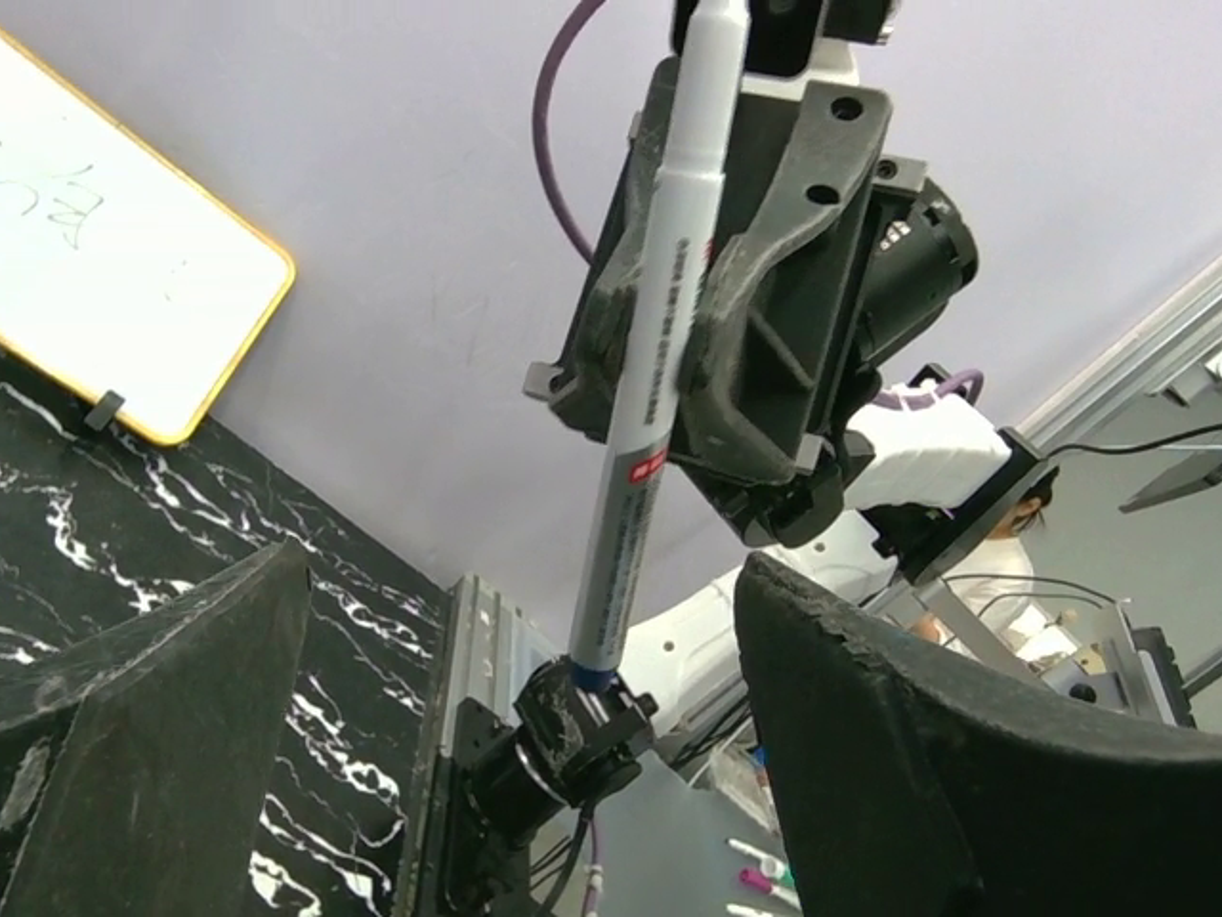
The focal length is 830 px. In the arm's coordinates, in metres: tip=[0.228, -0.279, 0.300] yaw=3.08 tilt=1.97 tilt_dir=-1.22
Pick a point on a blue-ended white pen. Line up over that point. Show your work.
Blue-ended white pen: at (684, 209)
Where the gripper would land: (514, 570)
Offset right in the picture ~ -0.024 m (as if seen from straight overhead; perspective puts the point's pixel right of the landing spot)
Offset up in the picture ~ -0.005 m (as if seen from straight overhead; perspective puts the point's pixel above the landing spot)
Picture right, in the arm's axes = (cos(yaw), sin(yaw)) = (cos(3.08), sin(3.08)) = (-0.998, 0.062)
Picture up, in the arm's axes = (-sin(yaw), cos(yaw)) = (-0.062, -0.998)
Move = offset right * picture right + offset up * picture up = -0.024 * (-0.998, 0.062) + (-0.005) * (-0.062, -0.998) = (0.024, 0.004) m
Target = tip + move = (0.228, -0.279) + (0.024, 0.004) = (0.252, -0.275) m
Length of the move = sqrt(0.024**2 + 0.004**2) = 0.024 m
Lined up already (within 0.02 m)? 0.024 >= 0.02, so no
